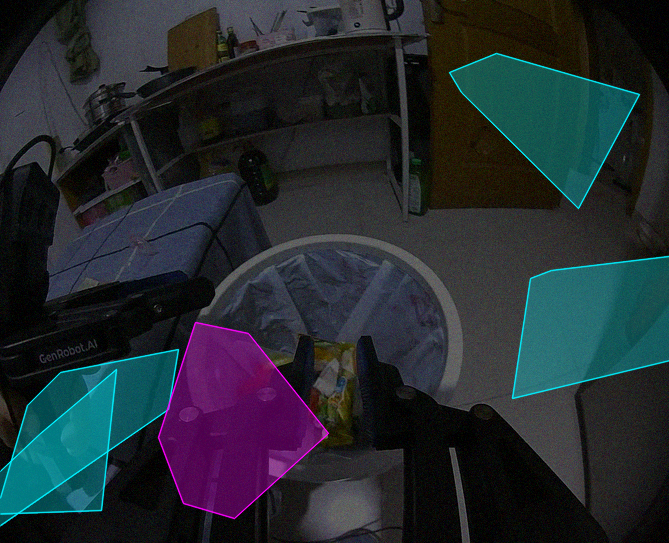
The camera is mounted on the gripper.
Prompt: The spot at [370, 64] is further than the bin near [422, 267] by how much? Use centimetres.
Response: 59.8 cm

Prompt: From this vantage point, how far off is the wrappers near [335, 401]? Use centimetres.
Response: 25.2 cm

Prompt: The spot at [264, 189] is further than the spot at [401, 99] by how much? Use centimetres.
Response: 55.4 cm

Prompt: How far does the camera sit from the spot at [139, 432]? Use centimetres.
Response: 13.5 cm

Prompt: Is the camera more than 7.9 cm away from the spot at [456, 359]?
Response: Yes

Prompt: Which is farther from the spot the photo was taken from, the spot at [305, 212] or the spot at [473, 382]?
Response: The spot at [305, 212]

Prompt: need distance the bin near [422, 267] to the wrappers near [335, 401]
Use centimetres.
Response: 16.4 cm

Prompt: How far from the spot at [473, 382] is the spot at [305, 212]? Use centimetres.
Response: 94.0 cm

